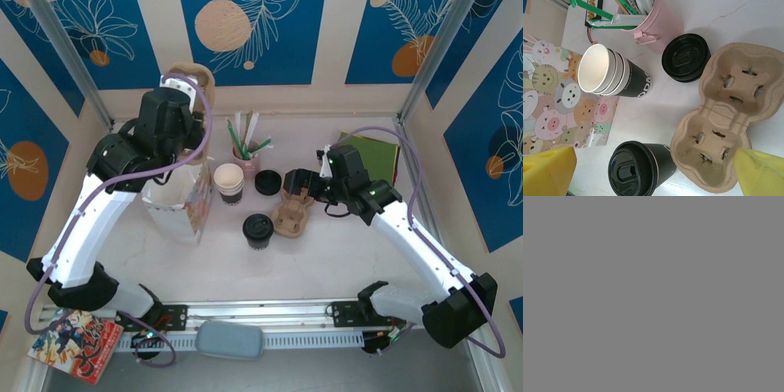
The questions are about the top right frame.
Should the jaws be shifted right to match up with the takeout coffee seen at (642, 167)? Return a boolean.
False
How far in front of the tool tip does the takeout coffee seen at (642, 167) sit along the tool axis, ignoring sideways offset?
0.082 m.
